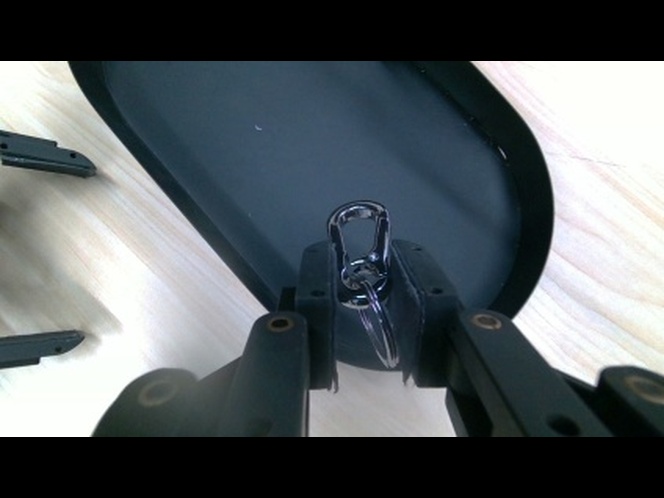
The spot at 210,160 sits 19.8 cm from the camera.
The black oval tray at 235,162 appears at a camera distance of 19.7 cm.
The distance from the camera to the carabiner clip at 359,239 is 19.3 cm.
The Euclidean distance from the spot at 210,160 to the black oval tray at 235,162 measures 1.5 cm.
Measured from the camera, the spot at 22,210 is 20.5 cm away.
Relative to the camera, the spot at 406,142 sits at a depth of 19.2 cm.
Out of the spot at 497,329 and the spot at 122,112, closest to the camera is the spot at 497,329.
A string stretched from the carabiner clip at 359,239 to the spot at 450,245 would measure 5.0 cm.
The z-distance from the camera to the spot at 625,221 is 18.8 cm.
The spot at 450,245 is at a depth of 18.8 cm.
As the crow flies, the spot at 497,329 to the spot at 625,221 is 17.9 cm.
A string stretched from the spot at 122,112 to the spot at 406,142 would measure 17.0 cm.
